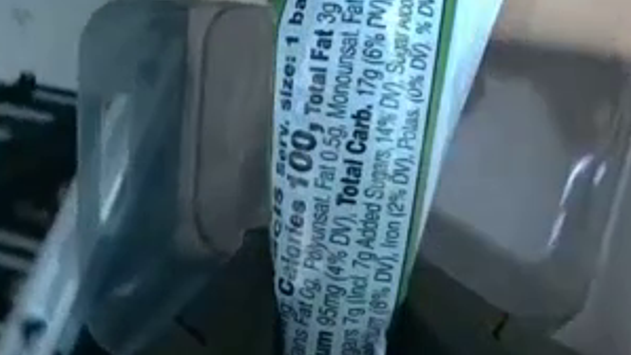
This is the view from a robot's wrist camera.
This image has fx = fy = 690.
Give me the range from the camera to pixel 604,277. (in centimeters) Answer: 28.0 cm
I'd like to know the distance between pixel 547,241 and pixel 180,89. (in centimeters) Answer: 15.8 cm
What's the depth to pixel 547,241 (centimeters)? Answer: 28.2 cm
Can you estimate how far pixel 604,277 is from pixel 397,332 (centimeters)? Answer: 22.3 cm
